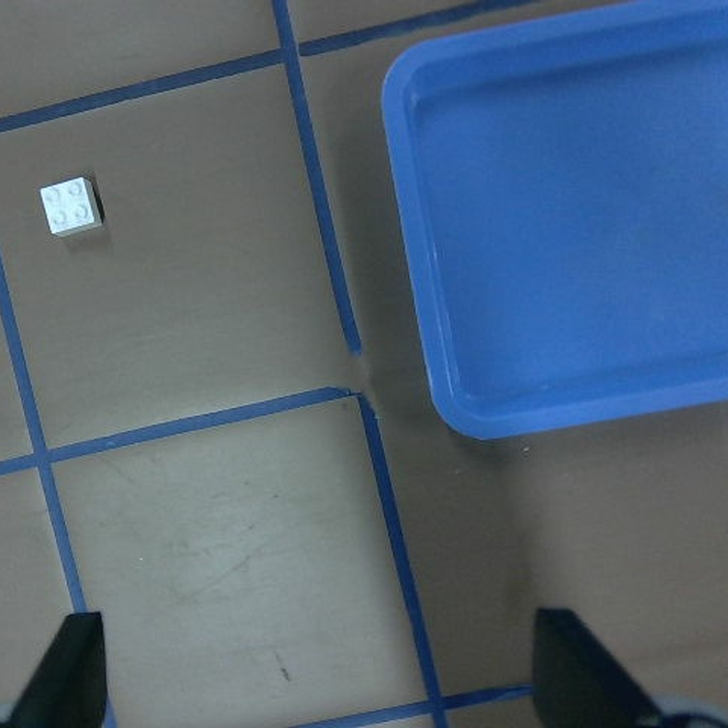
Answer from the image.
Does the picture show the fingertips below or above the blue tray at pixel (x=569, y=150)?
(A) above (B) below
B
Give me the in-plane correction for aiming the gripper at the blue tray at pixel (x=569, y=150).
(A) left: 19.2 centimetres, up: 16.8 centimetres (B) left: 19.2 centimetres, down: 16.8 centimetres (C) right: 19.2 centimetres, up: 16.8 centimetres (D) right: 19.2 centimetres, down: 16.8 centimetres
C
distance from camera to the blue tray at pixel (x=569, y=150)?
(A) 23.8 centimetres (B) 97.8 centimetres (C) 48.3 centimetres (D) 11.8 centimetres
C
